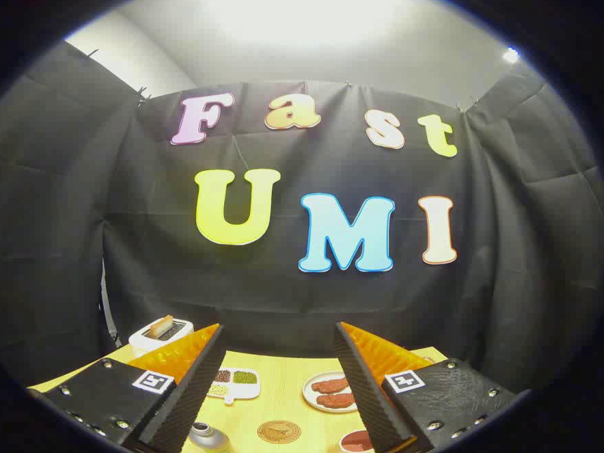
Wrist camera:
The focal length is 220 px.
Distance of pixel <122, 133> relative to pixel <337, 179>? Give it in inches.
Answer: 39.9 inches or so.
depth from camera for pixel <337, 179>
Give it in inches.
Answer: I'd say 29.6 inches.
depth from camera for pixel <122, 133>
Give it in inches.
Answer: Depth: 28.1 inches.
